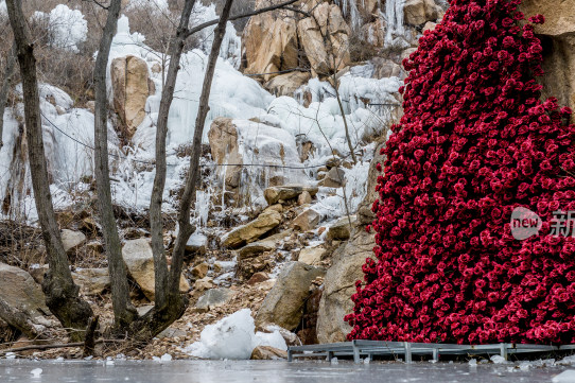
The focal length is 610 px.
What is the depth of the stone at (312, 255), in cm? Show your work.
Endpoints: (298, 255), (326, 255)
Real span ~ 35.8 cm
Apparent span = 326 - 298 = 28 px
Distance from the camera = focal length * real span / apparent span = 610 * 35.8 / 28 = 779.9 cm
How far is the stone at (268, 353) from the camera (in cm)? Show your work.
Endpoints: (251, 352), (287, 352)
Real span ~ 30.3 cm
Apparent span = 287 - 251 = 36 px
Distance from the camera = focal length * real span / apparent span = 610 * 30.3 / 36 = 513.4 cm
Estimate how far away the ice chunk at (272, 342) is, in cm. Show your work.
Endpoints: (252, 339), (286, 344)
Real span ~ 30.3 cm
Apparent span = sqrt((286 - 252)**2 + (344 - 339)**2) = 34 px
Distance from the camera = focal length * real span / apparent span = 610 * 30.3 / 34 = 543.6 cm
